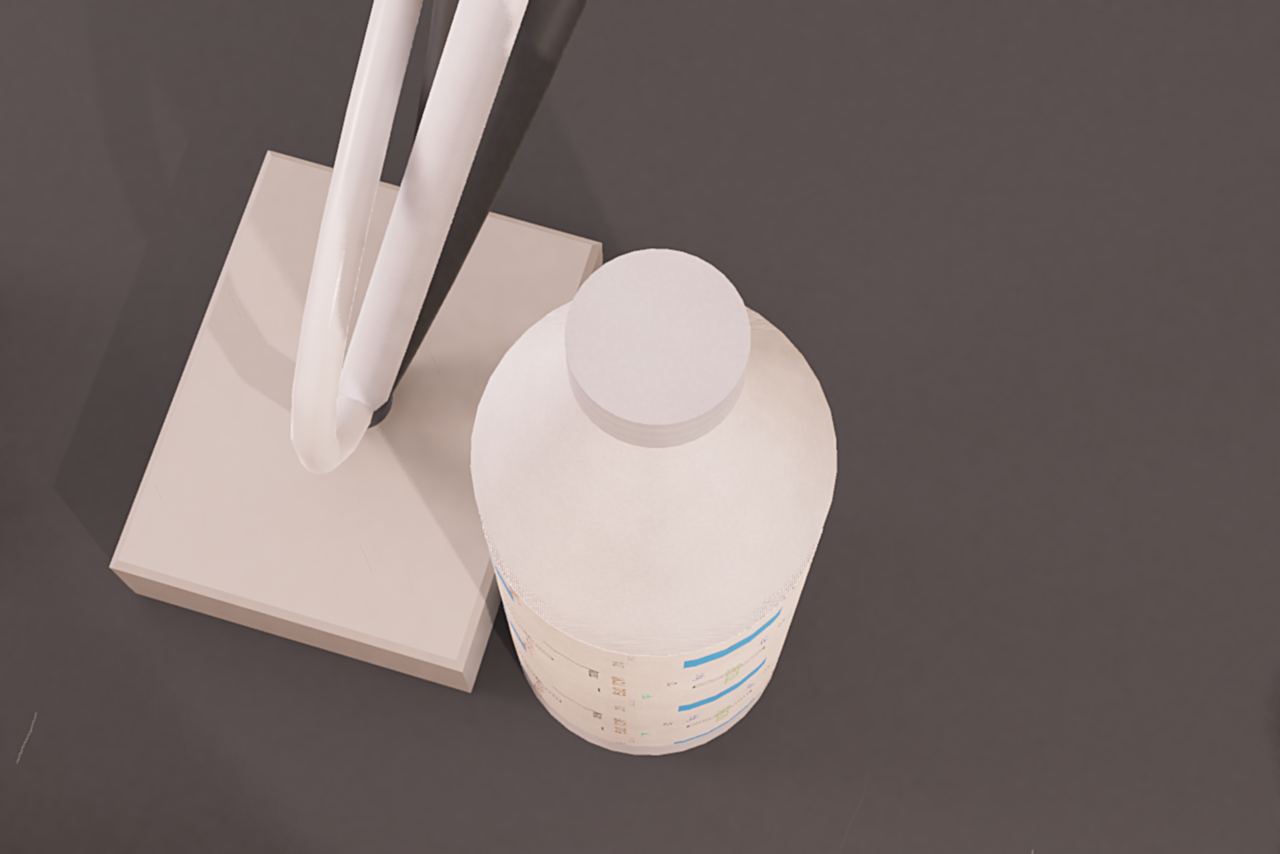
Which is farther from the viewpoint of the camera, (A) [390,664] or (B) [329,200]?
(A) [390,664]

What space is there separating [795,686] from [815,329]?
9.8cm

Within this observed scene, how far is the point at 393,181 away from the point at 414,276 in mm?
110

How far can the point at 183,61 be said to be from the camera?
23.57 inches

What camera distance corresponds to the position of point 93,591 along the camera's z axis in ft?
1.816

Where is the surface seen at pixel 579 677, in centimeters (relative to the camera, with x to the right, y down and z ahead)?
(-1.3, 5.4, 45.6)

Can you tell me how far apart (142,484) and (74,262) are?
84mm

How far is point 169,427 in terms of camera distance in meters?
0.532

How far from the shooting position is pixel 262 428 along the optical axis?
53.2cm

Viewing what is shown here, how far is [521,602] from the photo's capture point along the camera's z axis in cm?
42.4

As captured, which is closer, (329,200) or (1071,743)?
(329,200)

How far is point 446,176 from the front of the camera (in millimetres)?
459

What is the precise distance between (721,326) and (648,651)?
0.093 meters

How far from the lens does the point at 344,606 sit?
51.9cm

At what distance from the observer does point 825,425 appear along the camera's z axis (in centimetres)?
40.2

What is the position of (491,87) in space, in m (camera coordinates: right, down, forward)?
(-0.031, -0.071, 0.445)

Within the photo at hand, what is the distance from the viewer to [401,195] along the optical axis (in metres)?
0.470

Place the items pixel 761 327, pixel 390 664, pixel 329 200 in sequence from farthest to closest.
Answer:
pixel 390 664
pixel 329 200
pixel 761 327

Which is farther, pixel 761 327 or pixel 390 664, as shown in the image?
pixel 390 664

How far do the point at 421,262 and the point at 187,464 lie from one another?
0.304 feet

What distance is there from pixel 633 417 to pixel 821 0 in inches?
11.75

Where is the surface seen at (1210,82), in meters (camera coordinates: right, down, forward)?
(0.161, -0.097, 0.598)

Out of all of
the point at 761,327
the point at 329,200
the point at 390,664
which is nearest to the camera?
the point at 761,327
